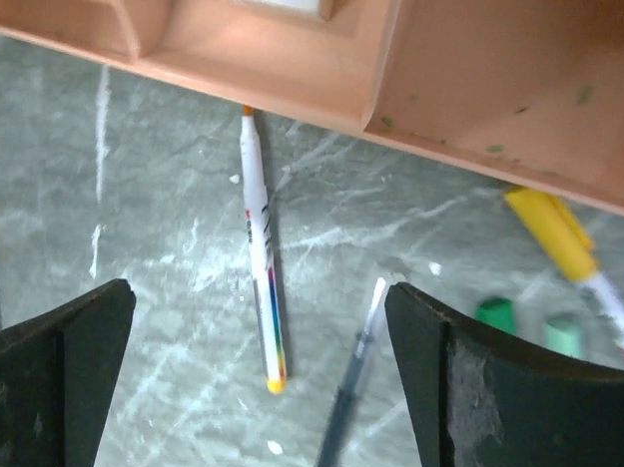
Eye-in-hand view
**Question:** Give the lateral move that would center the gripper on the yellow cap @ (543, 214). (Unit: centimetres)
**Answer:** Right by 10.0 centimetres.

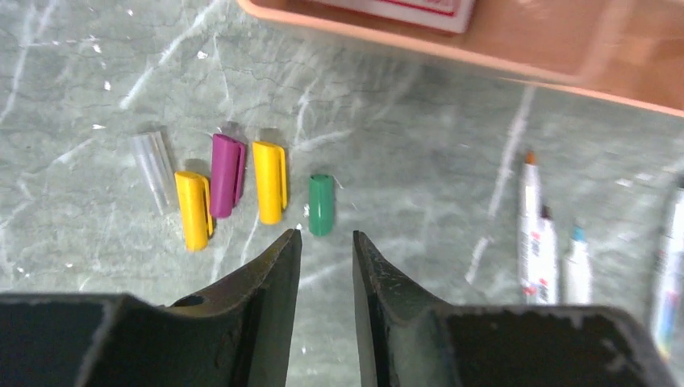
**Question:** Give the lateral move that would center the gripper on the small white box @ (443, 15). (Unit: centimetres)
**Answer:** Right by 4.7 centimetres.

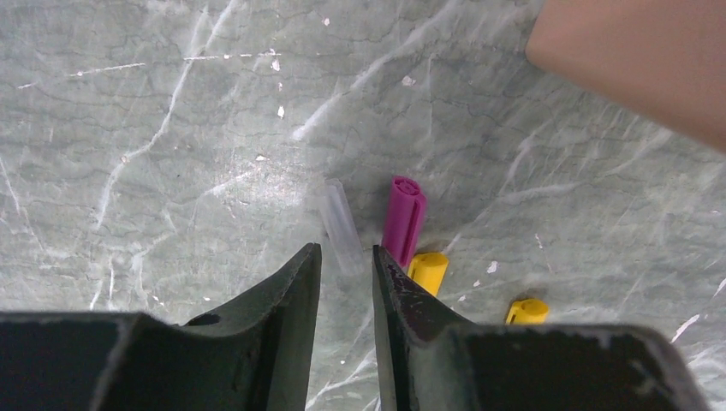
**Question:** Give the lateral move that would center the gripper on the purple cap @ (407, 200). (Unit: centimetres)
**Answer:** Right by 2.3 centimetres.

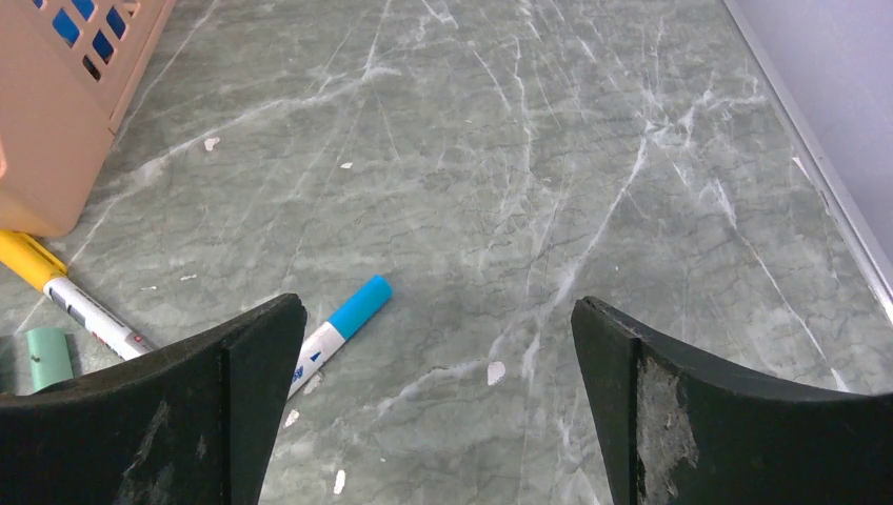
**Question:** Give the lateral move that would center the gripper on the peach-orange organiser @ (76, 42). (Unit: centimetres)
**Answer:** Left by 18.1 centimetres.

